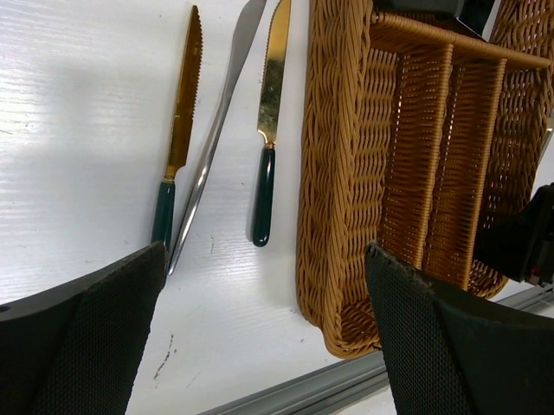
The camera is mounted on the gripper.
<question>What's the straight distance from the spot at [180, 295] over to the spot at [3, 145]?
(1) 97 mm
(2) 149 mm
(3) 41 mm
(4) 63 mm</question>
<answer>(2)</answer>
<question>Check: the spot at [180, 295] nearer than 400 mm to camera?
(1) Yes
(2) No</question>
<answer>(1)</answer>
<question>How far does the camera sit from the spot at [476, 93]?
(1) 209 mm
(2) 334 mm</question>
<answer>(2)</answer>
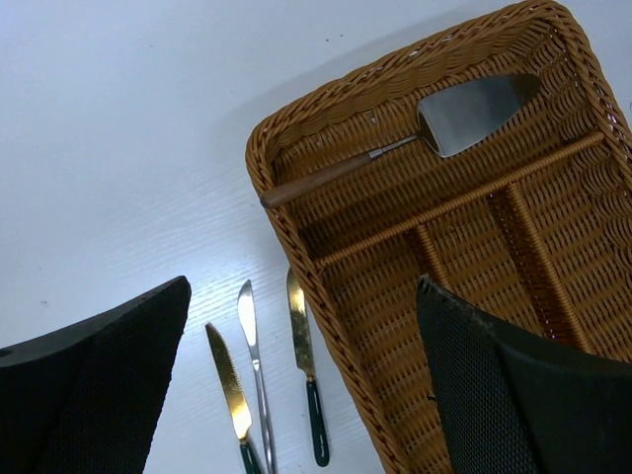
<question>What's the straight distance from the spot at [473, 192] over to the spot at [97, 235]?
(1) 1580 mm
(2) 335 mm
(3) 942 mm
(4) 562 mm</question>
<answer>(2)</answer>
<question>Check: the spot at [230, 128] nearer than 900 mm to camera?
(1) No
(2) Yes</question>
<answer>(2)</answer>
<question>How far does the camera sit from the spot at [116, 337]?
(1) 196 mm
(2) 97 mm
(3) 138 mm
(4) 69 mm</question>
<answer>(2)</answer>
